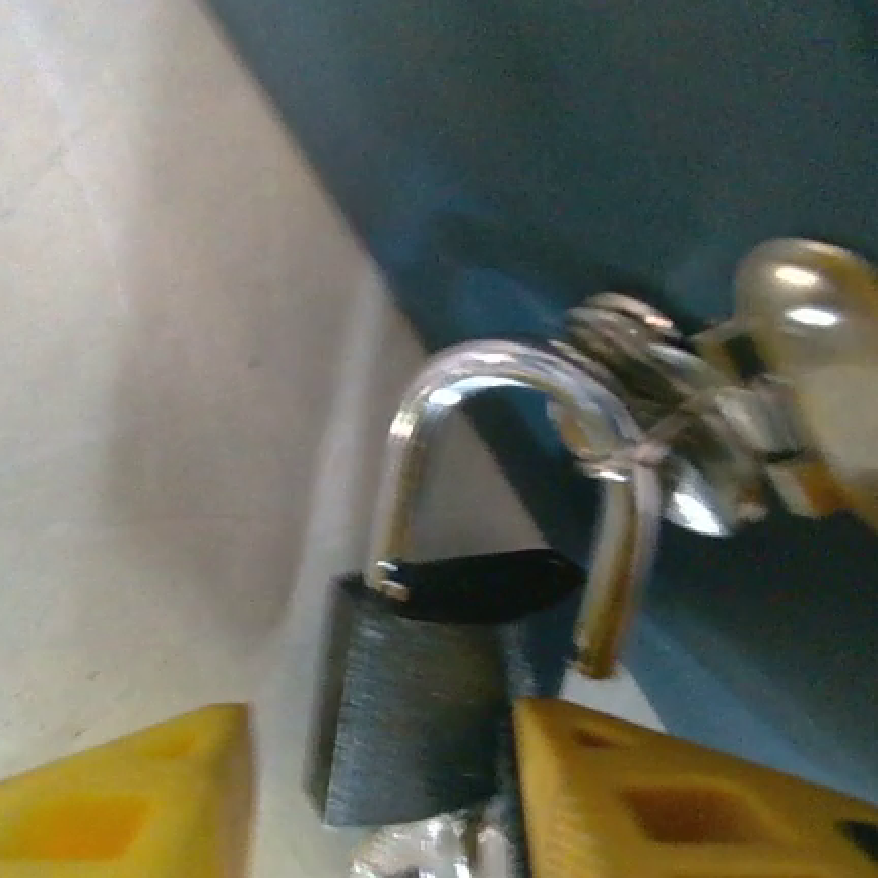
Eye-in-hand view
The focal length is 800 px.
Laterally, the small grey metal padlock at (419, 720) lies away from the gripper tips by 0.4 centimetres to the right.
Lining the jaws up with the key at (429, 862) requires a translation of 0.7 centimetres to the right and 2.5 centimetres down.
The key at (429, 862) is at a depth of 10.6 centimetres.
